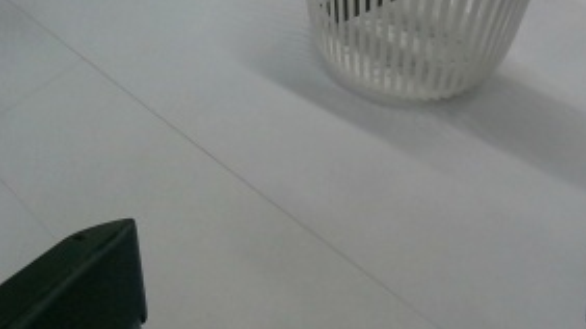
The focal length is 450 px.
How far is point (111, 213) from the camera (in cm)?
25.0
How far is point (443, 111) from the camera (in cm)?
27.0
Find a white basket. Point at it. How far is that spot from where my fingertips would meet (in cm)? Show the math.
Where the fingertips would meet: at (359, 238), depth ~ 11.2 cm
White basket: at (414, 19), depth ~ 21.9 cm
Ahead = object depth - fingertip depth = 21.9 - 11.2 = 10.7 cm
Right of the fingertips ~ 3.6 cm
Down from the fingertips ~ -10.0 cm
Straight-line distance = sqrt(ahead**2 + right**2 + down**2) = sqrt(10.7**2 + 3.6**2 + (-10.0)**2) = 15.1 cm
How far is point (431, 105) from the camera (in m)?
0.273
